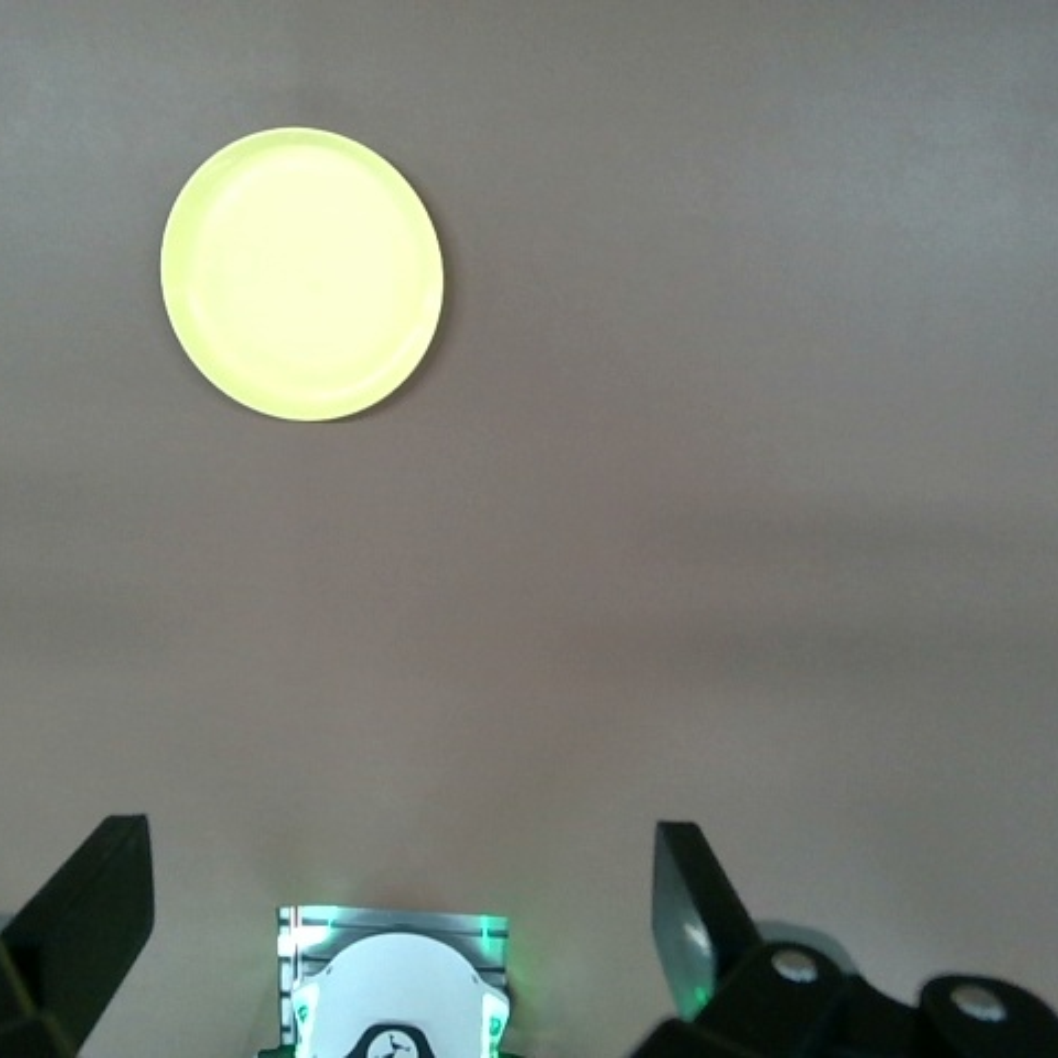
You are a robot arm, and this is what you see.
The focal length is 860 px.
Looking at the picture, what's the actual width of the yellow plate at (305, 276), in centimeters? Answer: 19 cm
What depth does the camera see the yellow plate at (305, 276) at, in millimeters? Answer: 573 mm
